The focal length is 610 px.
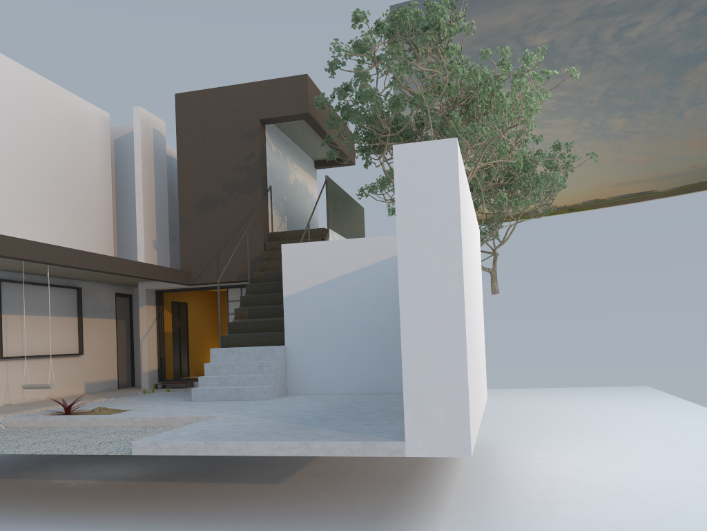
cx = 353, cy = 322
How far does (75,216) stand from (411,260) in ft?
30.4

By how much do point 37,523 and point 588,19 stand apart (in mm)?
21688

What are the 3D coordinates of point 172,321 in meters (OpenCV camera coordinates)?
(-3.98, -0.03, 13.43)

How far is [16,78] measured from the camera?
410 inches

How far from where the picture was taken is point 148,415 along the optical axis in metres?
7.07

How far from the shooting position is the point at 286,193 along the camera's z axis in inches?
505

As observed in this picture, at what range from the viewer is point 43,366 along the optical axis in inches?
421

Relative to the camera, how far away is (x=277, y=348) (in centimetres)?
894

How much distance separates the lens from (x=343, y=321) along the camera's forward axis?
887 centimetres

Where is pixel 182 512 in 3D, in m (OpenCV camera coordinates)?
(-1.58, 1.75, 5.64)

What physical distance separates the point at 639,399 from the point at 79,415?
11016mm

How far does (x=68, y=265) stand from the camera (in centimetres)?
860

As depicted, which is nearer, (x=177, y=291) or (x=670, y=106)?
(x=177, y=291)

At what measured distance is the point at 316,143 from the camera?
13.6 meters

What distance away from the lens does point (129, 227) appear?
1346cm

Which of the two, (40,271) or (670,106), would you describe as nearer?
(40,271)

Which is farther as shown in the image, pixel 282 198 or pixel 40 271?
pixel 282 198

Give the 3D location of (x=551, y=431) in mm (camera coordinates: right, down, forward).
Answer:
(3068, 1665, 9421)

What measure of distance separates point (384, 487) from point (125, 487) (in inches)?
113

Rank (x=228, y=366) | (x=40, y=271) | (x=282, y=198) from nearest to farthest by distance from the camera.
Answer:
(x=228, y=366) → (x=40, y=271) → (x=282, y=198)

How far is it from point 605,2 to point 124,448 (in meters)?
21.1

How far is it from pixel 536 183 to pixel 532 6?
9.65 m

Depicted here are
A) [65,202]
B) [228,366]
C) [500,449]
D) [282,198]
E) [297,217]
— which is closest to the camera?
[500,449]
